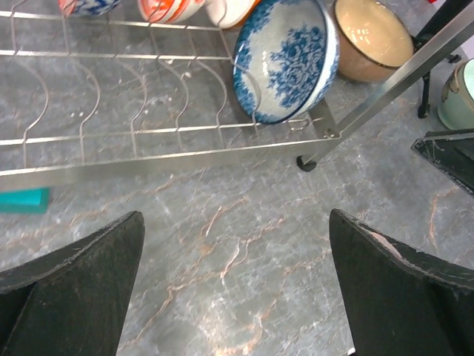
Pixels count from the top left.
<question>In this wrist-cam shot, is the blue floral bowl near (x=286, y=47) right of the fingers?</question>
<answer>Yep</answer>
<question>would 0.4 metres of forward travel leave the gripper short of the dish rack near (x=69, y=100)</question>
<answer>Nope</answer>
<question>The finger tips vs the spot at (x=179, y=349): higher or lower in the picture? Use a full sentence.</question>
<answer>In the picture, the finger tips appear higher than the spot at (x=179, y=349).</answer>
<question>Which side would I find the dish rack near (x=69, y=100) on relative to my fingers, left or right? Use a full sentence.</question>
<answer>Measured against the claw, the dish rack near (x=69, y=100) lies left.</answer>
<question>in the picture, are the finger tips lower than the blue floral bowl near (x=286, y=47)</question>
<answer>Yep.</answer>
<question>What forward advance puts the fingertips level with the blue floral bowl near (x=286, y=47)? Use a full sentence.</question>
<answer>Moving straight along its axis, the tool tip reaches the level of the blue floral bowl near (x=286, y=47) after 230 millimetres.</answer>
